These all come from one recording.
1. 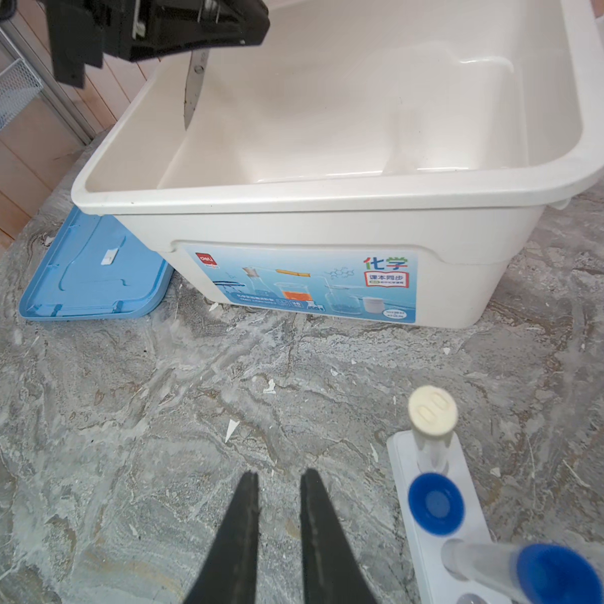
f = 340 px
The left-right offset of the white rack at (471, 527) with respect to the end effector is 10.8 cm right.
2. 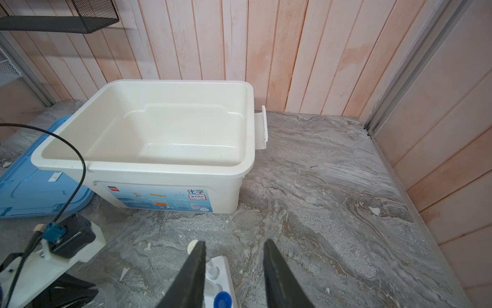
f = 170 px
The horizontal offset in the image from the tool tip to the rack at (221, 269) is 1.7 cm left.
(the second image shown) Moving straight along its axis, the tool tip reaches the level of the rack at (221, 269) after 9.5 cm.
